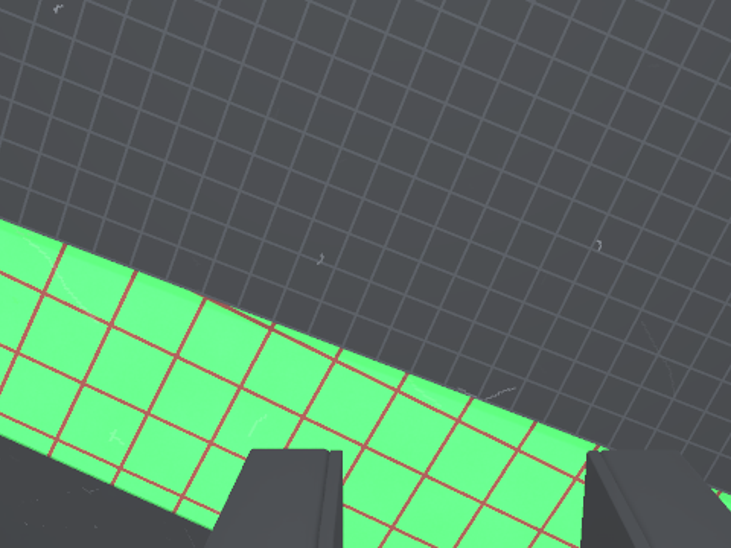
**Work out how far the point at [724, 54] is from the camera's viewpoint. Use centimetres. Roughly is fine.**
~20 centimeters

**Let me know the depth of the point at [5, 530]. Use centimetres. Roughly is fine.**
~112 centimeters

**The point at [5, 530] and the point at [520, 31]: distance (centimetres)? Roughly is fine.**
~111 centimeters

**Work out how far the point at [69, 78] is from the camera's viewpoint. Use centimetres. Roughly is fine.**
~21 centimeters

